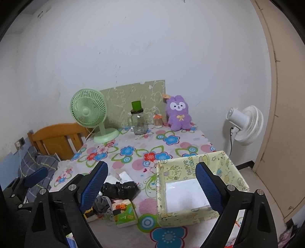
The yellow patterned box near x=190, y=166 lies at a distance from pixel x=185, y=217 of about 0.154m.
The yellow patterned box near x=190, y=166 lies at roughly 0.296m from the camera.
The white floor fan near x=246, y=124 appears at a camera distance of 0.578m.
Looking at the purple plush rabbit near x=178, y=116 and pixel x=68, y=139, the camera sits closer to the purple plush rabbit near x=178, y=116.
